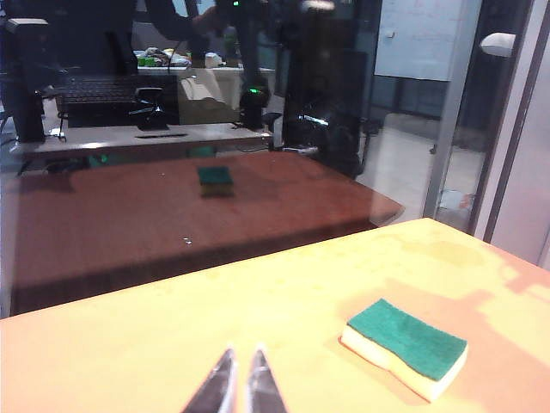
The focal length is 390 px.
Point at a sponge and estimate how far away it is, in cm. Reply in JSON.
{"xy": [423, 356], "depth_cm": 37.0}
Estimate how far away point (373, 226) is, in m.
0.738
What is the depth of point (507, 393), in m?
0.368
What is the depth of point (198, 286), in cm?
50.3
